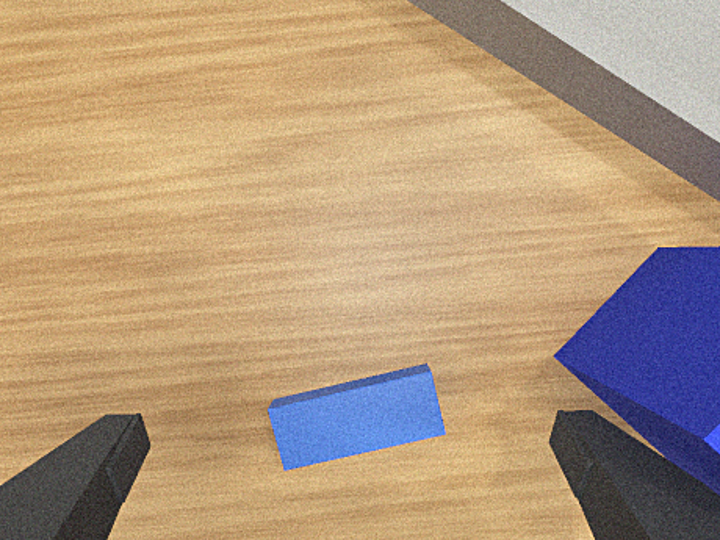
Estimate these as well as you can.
Work out how far the spot at [426, 16] is from the block located at [356, 417]. A rough figure will do. Use a full sentence.
The actual distance between the spot at [426, 16] and the block located at [356, 417] is close to 4 inches.
Along the viewing direction, how far away is the block located at [356, 417]? A rough figure will do. Use a full sentence.
The picture puts the block located at [356, 417] at a depth of 5 inches.
In this photo, does the spot at [7, 108] lie less than 8.6 inches from the point the shot was taken from? Answer yes or no.
yes
Say the depth of the spot at [415, 273]. A rough figure will do. Use a full sentence.
The scene depth at the spot at [415, 273] is 5 inches.
Is the spot at [719, 135] in excess of 2.1 inches from the lens? Answer yes or no.
yes
